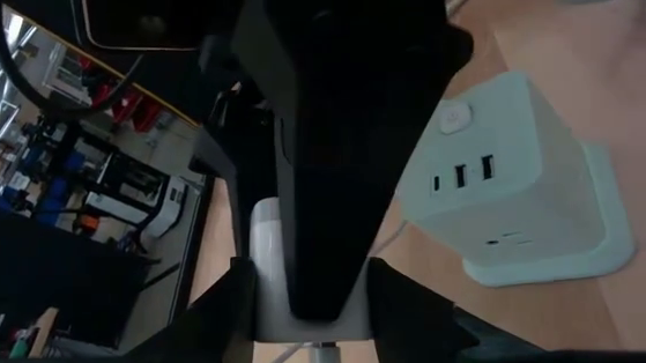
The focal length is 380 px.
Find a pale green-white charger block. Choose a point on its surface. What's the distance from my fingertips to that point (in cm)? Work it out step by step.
Where the fingertips would meet: pixel (313, 275), depth ≈ 11.0 cm
Pale green-white charger block: pixel (507, 171), depth ≈ 15.5 cm
Forward = object depth - fingertip depth = 15.5 - 11.0 = 4.5 cm
Right of the fingertips ≈ 8.5 cm
Down from the fingertips ≈ -3.5 cm
Total distance = sqrt(forward^2 + right^2 + down^2) = sqrt(4.5^2 + 8.5^2 + (-3.5)^2) = 10.2 cm
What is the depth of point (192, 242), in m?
0.611
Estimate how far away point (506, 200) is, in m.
0.156
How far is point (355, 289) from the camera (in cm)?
10.1
